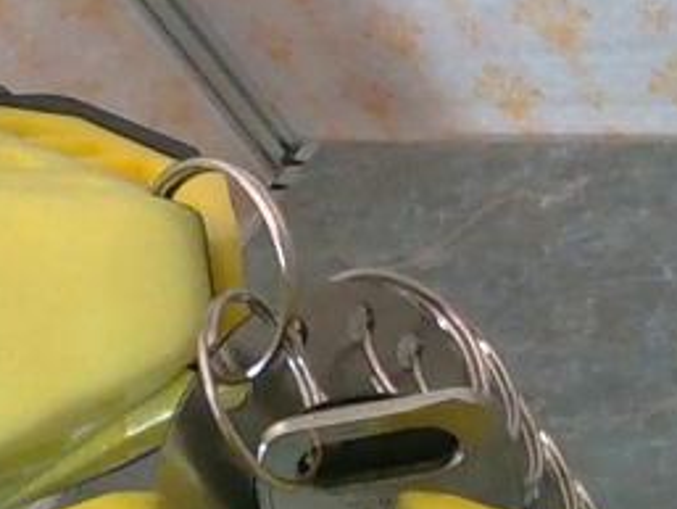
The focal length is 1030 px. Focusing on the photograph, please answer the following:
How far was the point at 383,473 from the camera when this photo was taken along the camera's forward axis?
3.96 inches

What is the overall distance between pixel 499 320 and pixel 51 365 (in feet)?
1.796

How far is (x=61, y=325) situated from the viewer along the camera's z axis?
4.00 inches

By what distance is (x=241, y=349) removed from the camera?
0.347 feet

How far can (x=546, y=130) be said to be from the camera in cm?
73.6

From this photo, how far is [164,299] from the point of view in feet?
0.334

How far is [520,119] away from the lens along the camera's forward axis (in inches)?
29.35

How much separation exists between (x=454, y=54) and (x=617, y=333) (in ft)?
0.822

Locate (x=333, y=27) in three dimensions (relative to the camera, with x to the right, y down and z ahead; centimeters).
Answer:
(-0.4, -17.5, 78.6)

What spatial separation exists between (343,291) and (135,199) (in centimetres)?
2.4

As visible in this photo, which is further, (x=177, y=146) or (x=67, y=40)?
(x=67, y=40)

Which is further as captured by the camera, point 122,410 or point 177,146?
point 177,146

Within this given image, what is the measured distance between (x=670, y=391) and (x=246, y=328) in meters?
0.466

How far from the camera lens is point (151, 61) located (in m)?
0.879

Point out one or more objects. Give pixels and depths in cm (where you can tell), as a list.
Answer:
- smaller ring (241, 328)
- silvery key (378, 452): 10.0 cm
- keyring (267, 220)

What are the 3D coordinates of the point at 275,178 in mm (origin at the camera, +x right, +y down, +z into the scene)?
(-60, -72, 959)

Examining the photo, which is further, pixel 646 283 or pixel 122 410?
pixel 646 283

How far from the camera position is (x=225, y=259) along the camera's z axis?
105 millimetres
